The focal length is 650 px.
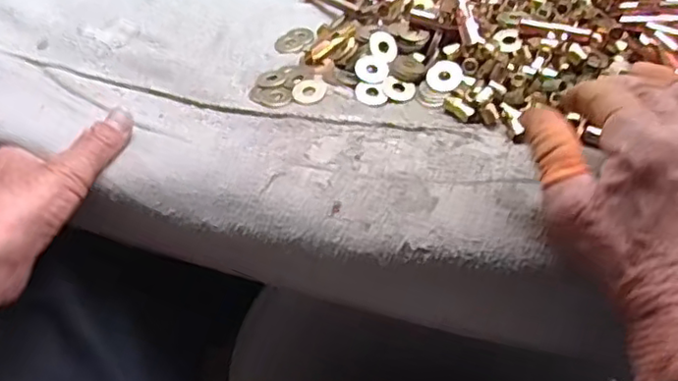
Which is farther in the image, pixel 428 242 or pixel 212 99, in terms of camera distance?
pixel 212 99

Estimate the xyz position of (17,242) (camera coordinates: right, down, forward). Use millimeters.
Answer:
(-158, 25, 317)

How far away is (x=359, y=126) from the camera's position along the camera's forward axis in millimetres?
396

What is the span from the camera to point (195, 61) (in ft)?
1.486

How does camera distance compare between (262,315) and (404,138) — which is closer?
(404,138)

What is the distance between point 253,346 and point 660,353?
0.331m

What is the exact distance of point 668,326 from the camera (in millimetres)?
267

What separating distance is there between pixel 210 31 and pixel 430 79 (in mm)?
174

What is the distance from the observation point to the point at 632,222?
0.275m

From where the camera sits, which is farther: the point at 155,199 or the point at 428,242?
the point at 155,199

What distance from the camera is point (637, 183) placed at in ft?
0.901

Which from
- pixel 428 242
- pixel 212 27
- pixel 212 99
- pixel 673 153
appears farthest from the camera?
pixel 212 27

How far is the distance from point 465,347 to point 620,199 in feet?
1.472

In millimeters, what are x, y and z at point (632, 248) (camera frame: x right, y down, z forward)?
(125, 25, 276)

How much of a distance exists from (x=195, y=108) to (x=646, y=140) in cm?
26.5

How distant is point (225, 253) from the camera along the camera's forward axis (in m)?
0.424

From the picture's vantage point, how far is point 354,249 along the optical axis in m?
0.347

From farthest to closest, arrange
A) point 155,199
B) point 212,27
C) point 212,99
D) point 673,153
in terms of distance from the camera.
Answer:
point 212,27 → point 212,99 → point 155,199 → point 673,153

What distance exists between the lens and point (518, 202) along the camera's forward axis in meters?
0.343

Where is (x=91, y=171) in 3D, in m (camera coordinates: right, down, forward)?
(-0.138, -0.011, 0.362)

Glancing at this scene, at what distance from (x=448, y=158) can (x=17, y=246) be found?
23.3cm

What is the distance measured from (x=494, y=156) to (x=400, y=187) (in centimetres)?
6.0

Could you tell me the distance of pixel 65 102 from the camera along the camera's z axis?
16.53 inches
